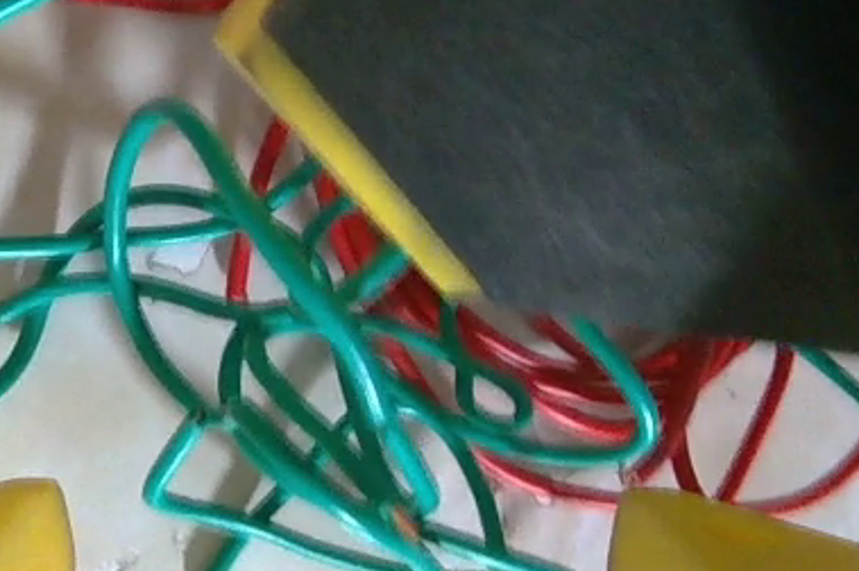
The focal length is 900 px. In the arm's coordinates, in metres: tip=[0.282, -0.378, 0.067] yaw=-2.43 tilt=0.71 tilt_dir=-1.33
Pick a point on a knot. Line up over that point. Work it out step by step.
Knot: pixel (325, 424)
Spot straight below the gripper: (227, 471)
Offset right in the image: about 0.009 m
Offset up in the image: about 0.008 m
Image right, in the arm's axes = (cos(yaw), sin(yaw)) = (cos(-2.43), sin(-2.43)) = (-0.757, -0.653)
Image up, in the arm's axes = (-sin(yaw), cos(yaw)) = (0.653, -0.757)
Move = offset right * image right + offset up * image up = 0.009 * (-0.757, -0.653) + 0.008 * (0.653, -0.757) = (-0.002, -0.012) m
Target = tip + move = (0.282, -0.378) + (-0.002, -0.012) = (0.280, -0.390) m
Distance to move = sqrt((-0.002)^2 + (-0.012)^2) = 0.012 m
Lined up to begin with (within 0.02 m)? 0.012 < 0.02, so yes
